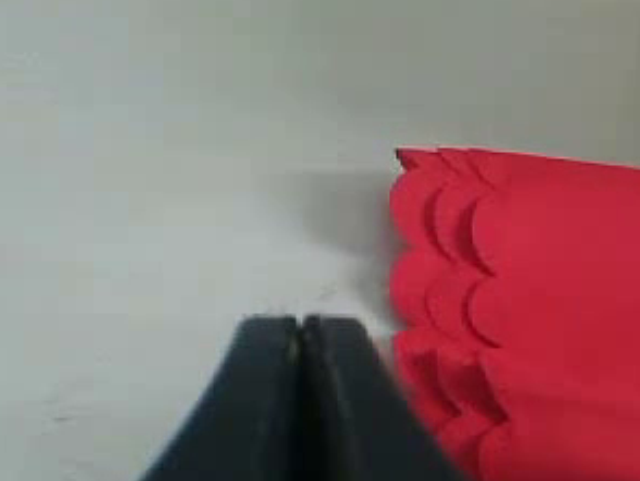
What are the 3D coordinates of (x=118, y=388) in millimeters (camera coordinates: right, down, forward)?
(-65, 47, 352)

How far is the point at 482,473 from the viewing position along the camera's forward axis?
326 mm

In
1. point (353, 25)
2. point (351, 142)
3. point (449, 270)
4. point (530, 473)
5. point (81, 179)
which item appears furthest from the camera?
point (353, 25)

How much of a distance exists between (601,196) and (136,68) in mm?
226

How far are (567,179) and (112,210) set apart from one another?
0.605 ft

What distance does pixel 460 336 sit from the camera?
37.1 centimetres

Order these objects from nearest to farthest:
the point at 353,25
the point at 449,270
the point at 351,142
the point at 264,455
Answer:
the point at 264,455 < the point at 449,270 < the point at 351,142 < the point at 353,25

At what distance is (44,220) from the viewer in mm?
413

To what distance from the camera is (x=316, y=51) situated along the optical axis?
54.6cm

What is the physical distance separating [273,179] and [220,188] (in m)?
0.02

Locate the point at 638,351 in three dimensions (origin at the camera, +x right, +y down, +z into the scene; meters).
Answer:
(0.109, 0.037, 0.377)

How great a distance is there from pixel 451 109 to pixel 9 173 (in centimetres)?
21.0

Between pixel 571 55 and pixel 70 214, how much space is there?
29.4 centimetres

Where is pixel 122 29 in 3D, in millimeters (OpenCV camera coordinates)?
(-101, -108, 541)

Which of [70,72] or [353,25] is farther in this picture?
[353,25]

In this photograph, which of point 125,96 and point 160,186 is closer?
point 160,186

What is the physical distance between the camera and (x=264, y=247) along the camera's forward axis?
41.5 cm

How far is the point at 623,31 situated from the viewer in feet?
1.98

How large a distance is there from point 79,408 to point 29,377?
0.02 m

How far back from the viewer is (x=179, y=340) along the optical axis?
372mm

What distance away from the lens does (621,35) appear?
23.58 inches

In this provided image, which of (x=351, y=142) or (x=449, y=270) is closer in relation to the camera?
(x=449, y=270)

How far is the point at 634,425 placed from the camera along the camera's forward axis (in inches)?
13.72
